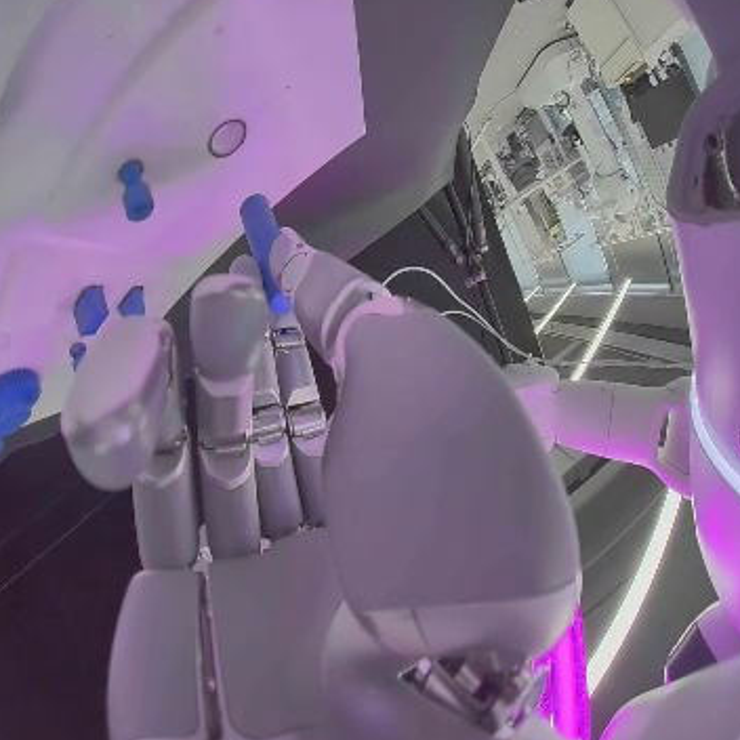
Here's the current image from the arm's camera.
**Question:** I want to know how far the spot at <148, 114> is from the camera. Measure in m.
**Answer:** 0.073 m

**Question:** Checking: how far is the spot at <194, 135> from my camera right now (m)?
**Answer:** 0.100 m

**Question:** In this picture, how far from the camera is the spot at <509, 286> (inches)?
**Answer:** 51.6 in

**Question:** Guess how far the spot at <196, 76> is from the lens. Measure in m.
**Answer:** 0.076 m

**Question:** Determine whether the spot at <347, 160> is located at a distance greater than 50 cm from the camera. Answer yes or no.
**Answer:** no

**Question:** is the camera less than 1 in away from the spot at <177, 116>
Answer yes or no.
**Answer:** no

